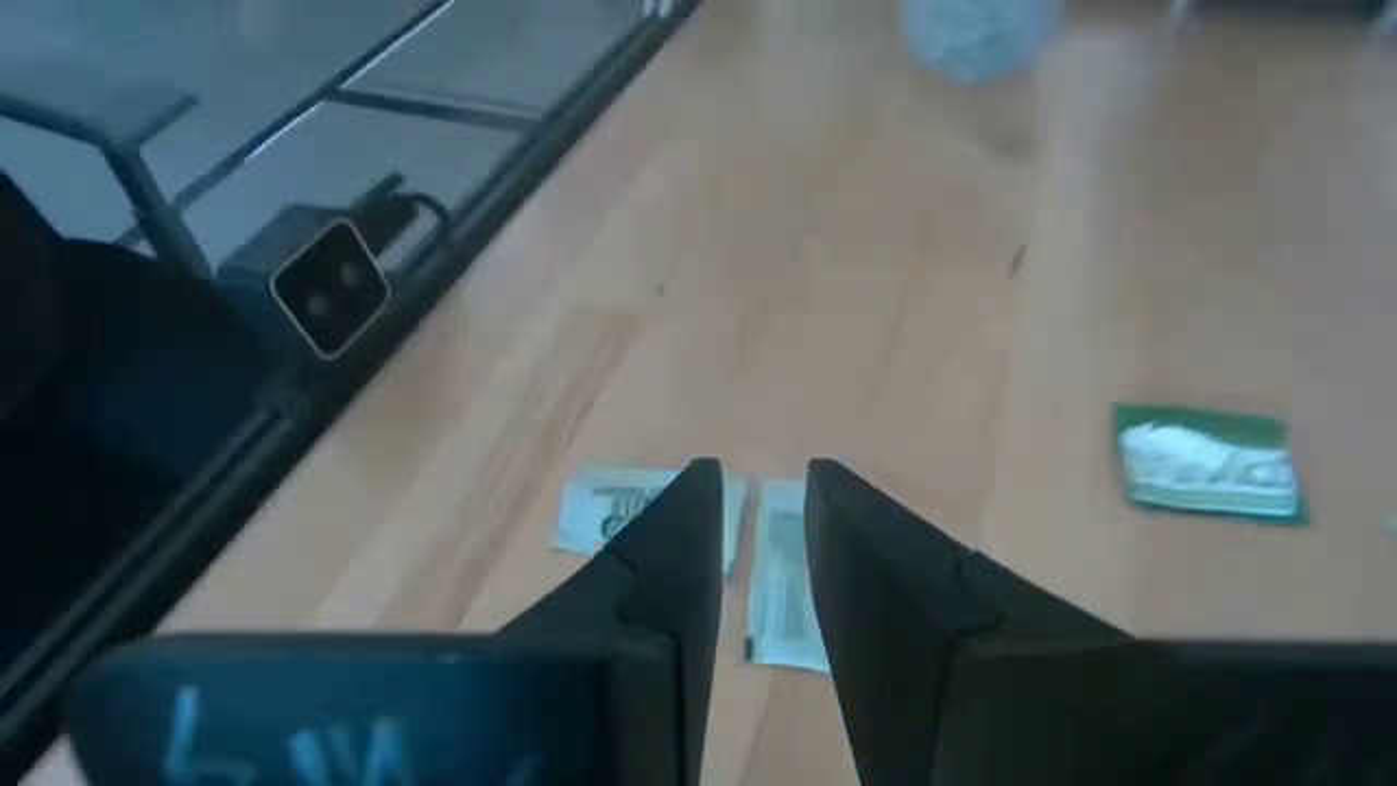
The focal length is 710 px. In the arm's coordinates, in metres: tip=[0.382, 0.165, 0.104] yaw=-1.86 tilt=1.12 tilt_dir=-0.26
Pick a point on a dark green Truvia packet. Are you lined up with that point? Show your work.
Dark green Truvia packet: pixel (1206, 459)
Going straight down, the gripper lands at: (764, 743)
Gap right in the picture ≈ 0.149 m
Gap up in the picture ≈ 0.081 m
Picture right, in the arm's axes = (cos(yaw), sin(yaw)) = (cos(-1.86), sin(-1.86)) = (-0.285, -0.958)
Picture up, in the arm's axes = (-sin(yaw), cos(yaw)) = (0.958, -0.285)
Move = gap right · picture right + gap up · picture up = 0.149 · (-0.285, -0.958) + 0.081 · (0.958, -0.285) = (0.035, -0.166) m
New position = tip + move = (0.382, 0.165) + (0.035, -0.166) = (0.417, -0.001) m
Length of the move = √(0.035² + (-0.166)²) = 0.170 m
Lined up (within 0.02 m)? 0.170 ≥ 0.02, so no
